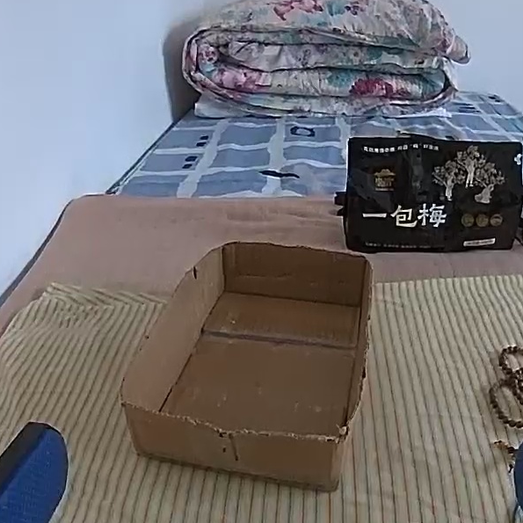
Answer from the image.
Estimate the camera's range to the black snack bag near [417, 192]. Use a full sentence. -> The black snack bag near [417, 192] has a depth from the camera of 67.3 cm.
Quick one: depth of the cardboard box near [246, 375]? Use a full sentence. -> Seen from the camera, the cardboard box near [246, 375] lies at a depth of 48.6 cm.
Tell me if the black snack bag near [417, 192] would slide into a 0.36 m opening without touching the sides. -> yes
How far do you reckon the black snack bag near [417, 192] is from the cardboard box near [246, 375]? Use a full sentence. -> The 3D distance between the black snack bag near [417, 192] and the cardboard box near [246, 375] comes to 33.9 cm.
